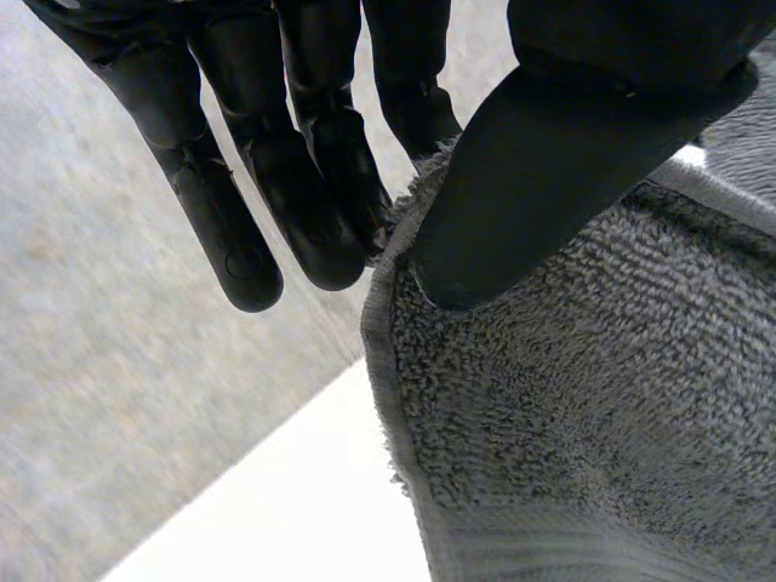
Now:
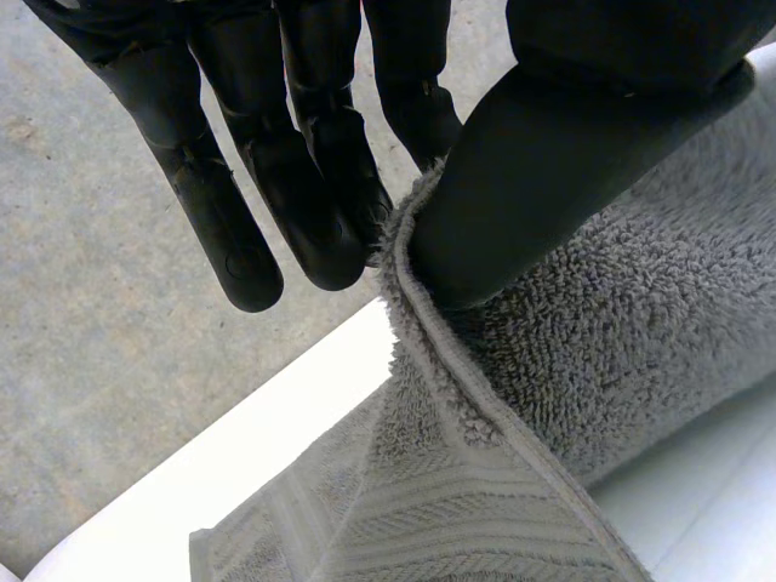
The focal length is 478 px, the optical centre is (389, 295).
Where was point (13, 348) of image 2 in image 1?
[25, 434]
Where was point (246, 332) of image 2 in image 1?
[234, 406]
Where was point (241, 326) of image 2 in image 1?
[230, 400]
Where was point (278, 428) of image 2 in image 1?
[268, 496]
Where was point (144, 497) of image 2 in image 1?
[145, 565]
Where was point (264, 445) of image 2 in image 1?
[257, 512]
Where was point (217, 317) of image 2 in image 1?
[208, 394]
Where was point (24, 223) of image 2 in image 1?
[38, 322]
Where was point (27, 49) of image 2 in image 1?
[47, 173]
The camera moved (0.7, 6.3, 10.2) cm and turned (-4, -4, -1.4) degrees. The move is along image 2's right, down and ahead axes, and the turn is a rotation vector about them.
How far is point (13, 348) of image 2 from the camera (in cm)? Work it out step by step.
In image 1: (25, 434)
Lens distortion: small
Without the rotation = (25, 434) rotated by (4, 4, 1.4) degrees = (78, 385)
Parallax in x = 78 - 13 = 65 px
Pixels from centre = 78 - 389 = -311 px
Depth = (focal length × move right - pixels from centre × move ahead) / parallax = (478 × 0.7 - (-311) × 10.2) / 65 = (334.6 - (-3172.2)) / 65 = 3506.8 / 65 = 54.0 cm
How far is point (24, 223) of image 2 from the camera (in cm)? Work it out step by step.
In image 1: (38, 322)
Lens distortion: small
Without the rotation = (38, 322) rotated by (4, 4, 1.4) degrees = (87, 280)
Parallax in x = 87 - 24 = 63 px
Pixels from centre = 87 - 389 = -302 px
Depth = (focal length × move right - pixels from centre × move ahead) / parallax = (478 × 0.7 - (-302) × 10.2) / 63 = (334.6 - (-3080.4)) / 63 = 3415 / 63 = 54.2 cm
